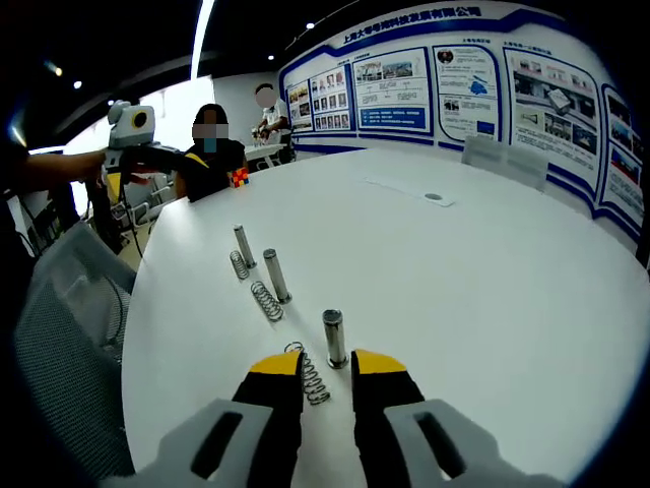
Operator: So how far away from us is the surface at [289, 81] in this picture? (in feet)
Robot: 10.9ft.
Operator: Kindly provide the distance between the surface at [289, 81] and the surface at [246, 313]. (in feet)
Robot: 15.7ft.
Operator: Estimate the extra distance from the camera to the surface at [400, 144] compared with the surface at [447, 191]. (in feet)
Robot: 5.8ft.
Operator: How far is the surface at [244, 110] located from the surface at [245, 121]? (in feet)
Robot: 0.9ft.
